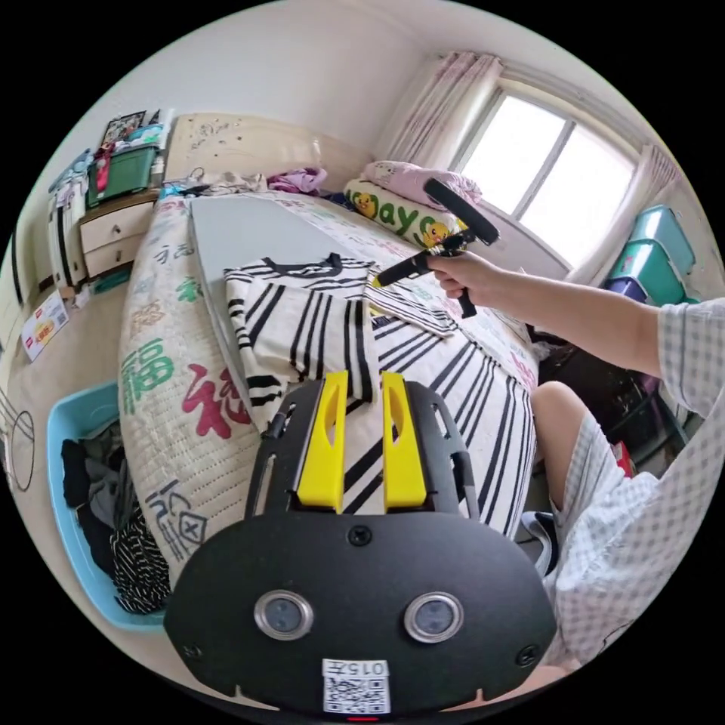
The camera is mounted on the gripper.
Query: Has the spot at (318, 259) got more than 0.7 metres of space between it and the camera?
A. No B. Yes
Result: A. No
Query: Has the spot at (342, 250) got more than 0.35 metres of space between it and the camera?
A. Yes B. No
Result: A. Yes
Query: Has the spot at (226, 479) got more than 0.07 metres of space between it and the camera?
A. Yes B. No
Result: A. Yes
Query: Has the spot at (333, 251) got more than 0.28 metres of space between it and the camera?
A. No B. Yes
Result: B. Yes
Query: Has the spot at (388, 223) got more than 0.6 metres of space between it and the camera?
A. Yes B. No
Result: A. Yes
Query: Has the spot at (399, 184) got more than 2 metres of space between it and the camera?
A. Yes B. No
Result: B. No
